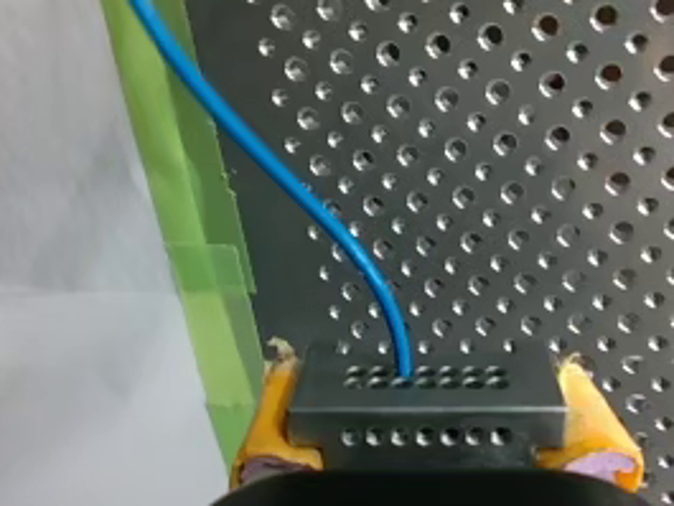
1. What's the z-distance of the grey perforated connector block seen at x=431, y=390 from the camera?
About 4.5 in
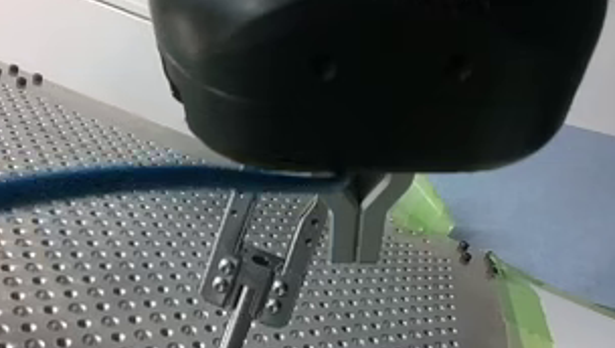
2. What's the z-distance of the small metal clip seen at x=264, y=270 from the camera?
About 7.8 in
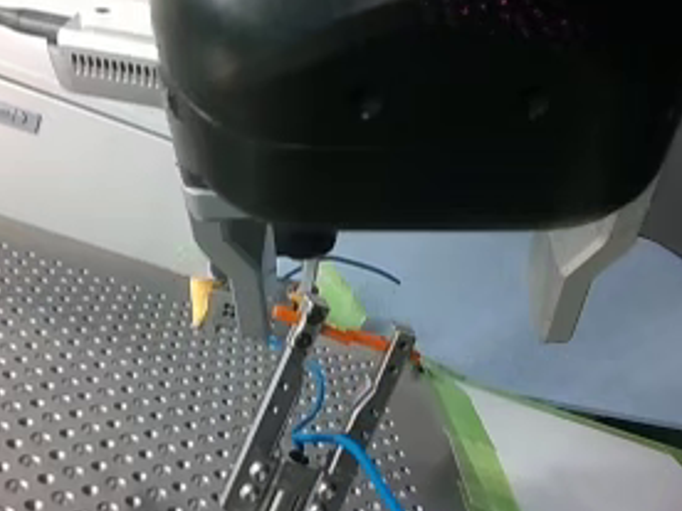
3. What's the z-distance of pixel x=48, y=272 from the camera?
About 21.8 in
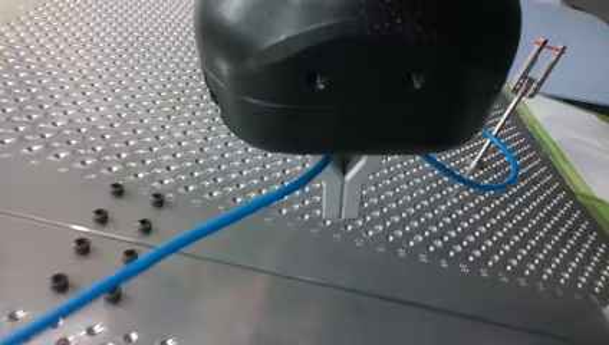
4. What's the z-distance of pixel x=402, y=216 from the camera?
About 16.6 in
